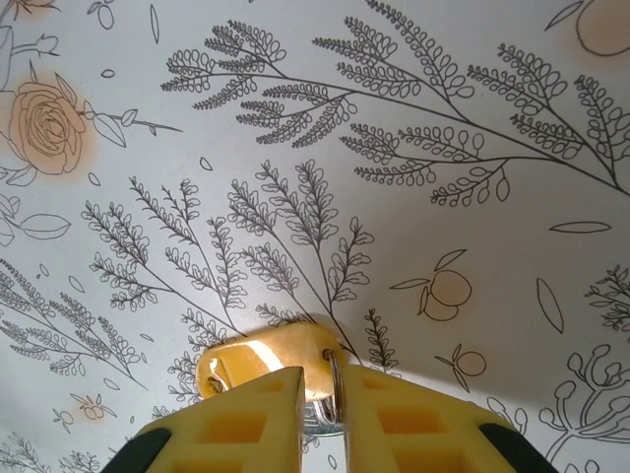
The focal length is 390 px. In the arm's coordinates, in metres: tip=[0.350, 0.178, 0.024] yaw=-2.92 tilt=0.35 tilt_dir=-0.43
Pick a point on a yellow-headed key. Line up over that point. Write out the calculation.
Yellow-headed key: pixel (266, 360)
Where the gripper would land: (332, 360)
Gap right in the image ≈ -0.020 m
Gap up in the image ≈ -0.003 m
Image right, in the arm's axes = (cos(yaw), sin(yaw)) = (cos(-2.92), sin(-2.92)) = (-0.976, -0.220)
Image up, in the arm's axes = (-sin(yaw), cos(yaw)) = (0.220, -0.976)
Move = gap right × image right + gap up × image up = -0.020 × (-0.976, -0.220) + (-0.003) × (0.220, -0.976) = (0.019, 0.007) m
New position = tip + move = (0.350, 0.178) + (0.019, 0.007) = (0.369, 0.185) m
Distance to move = √(0.019² + 0.007²) = 0.02025 m
Lined up before moving (within 0.02 m)? 0.02025 ≥ 0.02, so no
